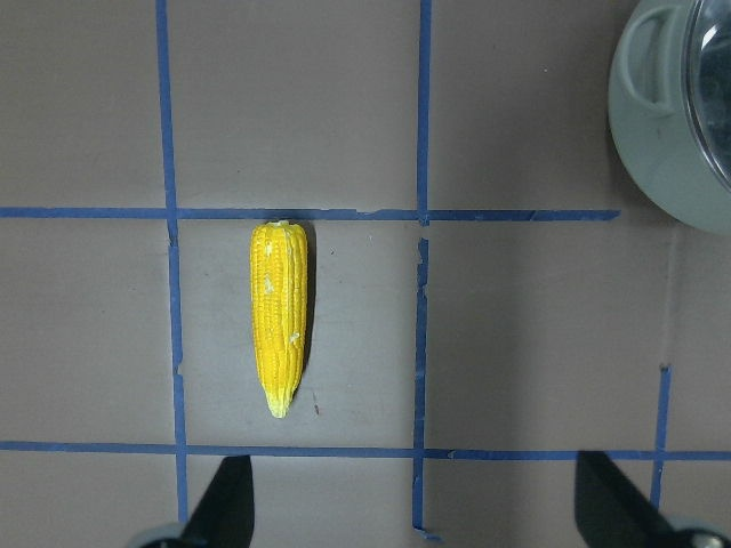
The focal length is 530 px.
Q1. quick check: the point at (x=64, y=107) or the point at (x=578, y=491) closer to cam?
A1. The point at (x=578, y=491).

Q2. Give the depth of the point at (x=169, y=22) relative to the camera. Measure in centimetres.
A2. Roughly 47.6 cm.

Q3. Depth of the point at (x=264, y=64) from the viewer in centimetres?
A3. Roughly 47.9 cm.

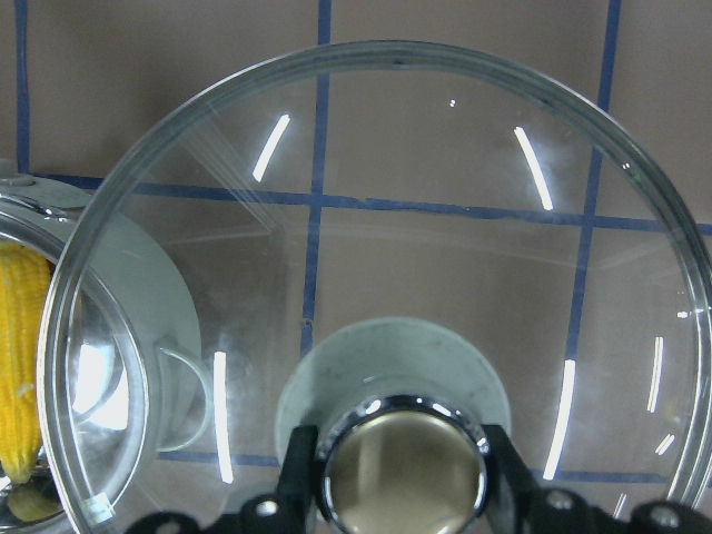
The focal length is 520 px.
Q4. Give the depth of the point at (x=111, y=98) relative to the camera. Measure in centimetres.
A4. Roughly 41.7 cm.

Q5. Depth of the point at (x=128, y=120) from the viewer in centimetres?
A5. Roughly 42.0 cm.

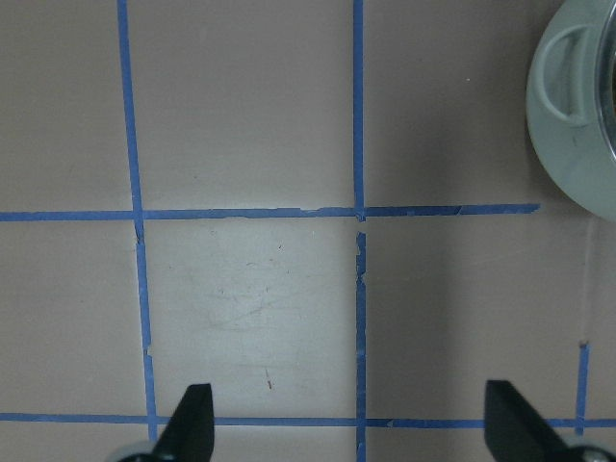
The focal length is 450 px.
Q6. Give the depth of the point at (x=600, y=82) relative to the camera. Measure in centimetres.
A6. Roughly 31.2 cm.

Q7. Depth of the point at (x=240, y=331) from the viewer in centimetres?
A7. Roughly 49.1 cm.

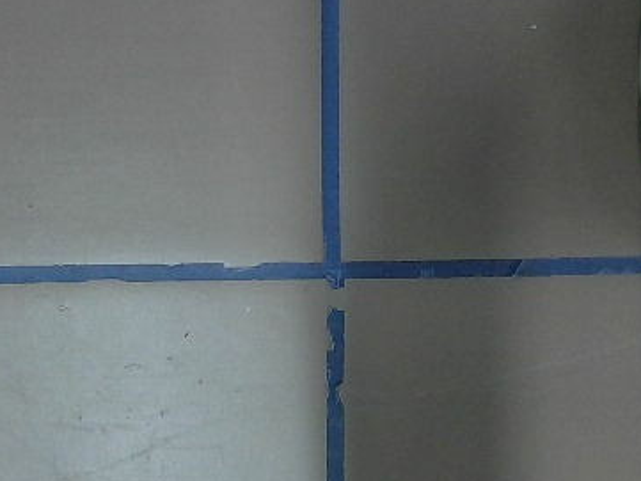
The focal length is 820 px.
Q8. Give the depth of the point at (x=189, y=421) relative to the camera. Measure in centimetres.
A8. Roughly 47.1 cm.

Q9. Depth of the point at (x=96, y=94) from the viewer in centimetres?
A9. Roughly 45.8 cm.

